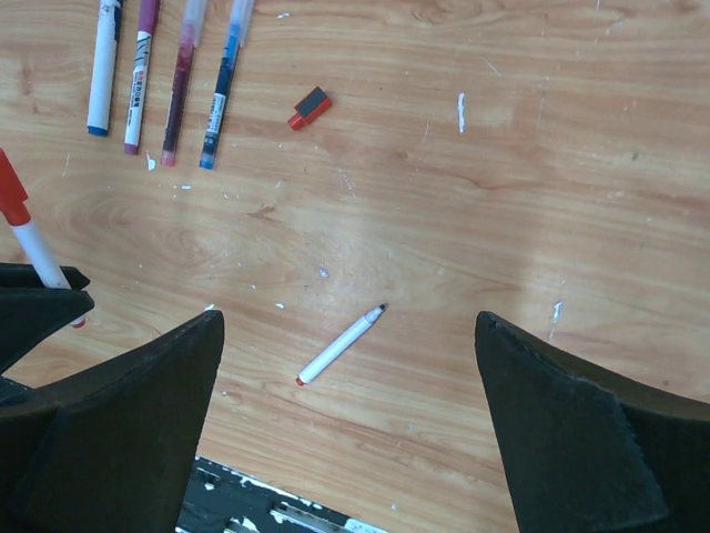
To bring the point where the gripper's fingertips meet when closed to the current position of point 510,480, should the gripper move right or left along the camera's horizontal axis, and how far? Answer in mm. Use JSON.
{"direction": "right", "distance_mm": 50}

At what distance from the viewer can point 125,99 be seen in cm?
36.7

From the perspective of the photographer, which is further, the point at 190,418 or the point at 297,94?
the point at 297,94

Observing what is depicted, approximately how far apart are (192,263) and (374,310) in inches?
6.14

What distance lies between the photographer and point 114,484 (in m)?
0.082

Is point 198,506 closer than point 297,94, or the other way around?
point 297,94

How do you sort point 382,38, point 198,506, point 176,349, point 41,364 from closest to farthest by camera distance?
point 176,349
point 382,38
point 198,506
point 41,364

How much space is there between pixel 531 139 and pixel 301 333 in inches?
8.12

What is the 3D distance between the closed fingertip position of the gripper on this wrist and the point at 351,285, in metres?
0.160

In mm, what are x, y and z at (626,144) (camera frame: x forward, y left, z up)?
(257, -165, 71)

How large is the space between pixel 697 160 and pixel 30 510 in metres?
0.322

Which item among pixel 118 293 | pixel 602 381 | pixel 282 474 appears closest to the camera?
pixel 602 381

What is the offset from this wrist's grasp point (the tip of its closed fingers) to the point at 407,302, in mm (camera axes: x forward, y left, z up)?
(148, -45, -7)

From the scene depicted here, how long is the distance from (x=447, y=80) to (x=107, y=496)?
28.8 centimetres

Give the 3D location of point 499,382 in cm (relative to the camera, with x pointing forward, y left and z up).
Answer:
(12.5, -4.3, -3.5)

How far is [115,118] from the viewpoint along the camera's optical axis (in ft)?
1.215

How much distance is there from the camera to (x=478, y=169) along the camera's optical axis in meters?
0.282

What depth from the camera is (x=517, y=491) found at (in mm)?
112

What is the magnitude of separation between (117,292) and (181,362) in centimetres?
30.3

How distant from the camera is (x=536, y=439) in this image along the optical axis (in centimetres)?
10.1

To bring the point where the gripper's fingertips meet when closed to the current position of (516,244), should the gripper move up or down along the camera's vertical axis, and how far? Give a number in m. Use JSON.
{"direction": "up", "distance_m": 0.032}

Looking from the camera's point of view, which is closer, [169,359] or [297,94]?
[169,359]

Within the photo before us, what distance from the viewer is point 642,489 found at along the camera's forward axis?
0.211 feet

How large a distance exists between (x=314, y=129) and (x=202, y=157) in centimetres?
9.3

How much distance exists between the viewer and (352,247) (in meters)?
0.308

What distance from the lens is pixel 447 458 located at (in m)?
0.290

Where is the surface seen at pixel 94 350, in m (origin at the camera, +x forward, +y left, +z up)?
(0.380, 0.228, -0.077)
